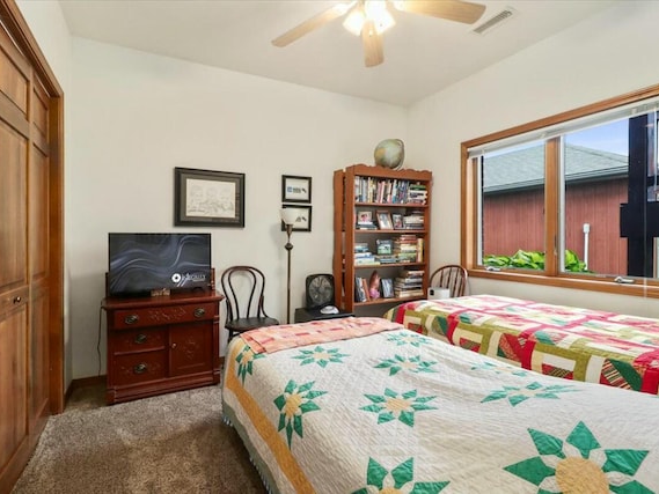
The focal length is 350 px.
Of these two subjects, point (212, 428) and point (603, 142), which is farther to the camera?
point (603, 142)

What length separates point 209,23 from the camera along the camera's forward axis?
251 cm

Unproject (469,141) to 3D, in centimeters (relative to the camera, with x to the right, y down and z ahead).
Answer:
(135, -102, 347)

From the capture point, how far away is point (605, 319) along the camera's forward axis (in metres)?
2.17

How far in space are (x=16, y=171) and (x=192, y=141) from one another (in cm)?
159

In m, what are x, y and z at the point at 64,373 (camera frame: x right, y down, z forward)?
(-1.80, 0.86, 2.31)

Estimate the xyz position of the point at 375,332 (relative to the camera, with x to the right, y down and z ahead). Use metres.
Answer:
(0.25, 0.47, 1.95)

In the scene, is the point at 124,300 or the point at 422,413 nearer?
the point at 422,413

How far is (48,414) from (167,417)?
728 millimetres

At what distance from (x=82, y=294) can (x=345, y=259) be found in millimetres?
2261

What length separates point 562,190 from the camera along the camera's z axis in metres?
2.94

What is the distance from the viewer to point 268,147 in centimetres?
337

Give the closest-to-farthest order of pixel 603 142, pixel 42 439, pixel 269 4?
pixel 42 439 < pixel 269 4 < pixel 603 142

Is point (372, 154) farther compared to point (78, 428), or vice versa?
point (372, 154)

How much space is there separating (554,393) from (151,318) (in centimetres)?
232

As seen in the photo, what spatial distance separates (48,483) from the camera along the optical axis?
62.5 inches

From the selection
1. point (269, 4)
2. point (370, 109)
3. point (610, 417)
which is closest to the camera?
point (610, 417)

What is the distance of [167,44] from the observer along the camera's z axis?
2765 mm

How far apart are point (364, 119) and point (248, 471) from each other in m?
3.43

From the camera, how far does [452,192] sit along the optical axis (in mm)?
3676

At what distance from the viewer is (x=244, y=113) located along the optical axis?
327 centimetres

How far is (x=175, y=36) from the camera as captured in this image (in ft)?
8.72

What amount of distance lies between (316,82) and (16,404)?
131 inches
